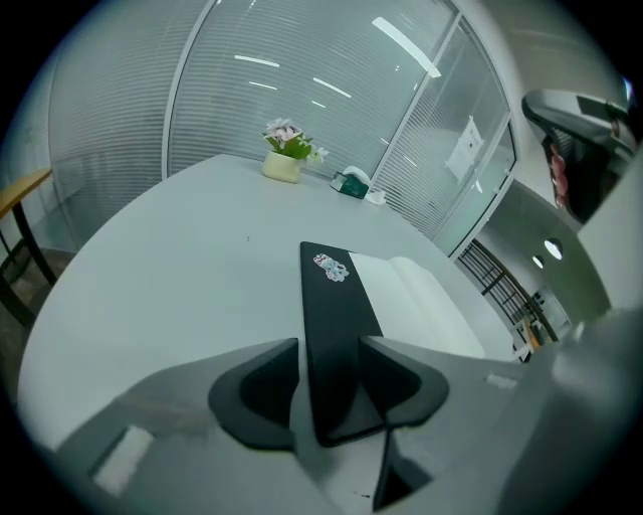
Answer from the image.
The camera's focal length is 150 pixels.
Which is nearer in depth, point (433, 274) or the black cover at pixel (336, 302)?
The black cover at pixel (336, 302)

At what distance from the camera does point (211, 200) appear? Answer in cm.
About 20.2 cm

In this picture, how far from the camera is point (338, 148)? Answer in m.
About 0.655 m

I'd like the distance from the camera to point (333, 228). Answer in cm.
About 28.3 cm

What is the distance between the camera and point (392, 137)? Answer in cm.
About 65.9 cm

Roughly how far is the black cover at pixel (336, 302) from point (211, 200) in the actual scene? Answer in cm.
About 24.5 cm

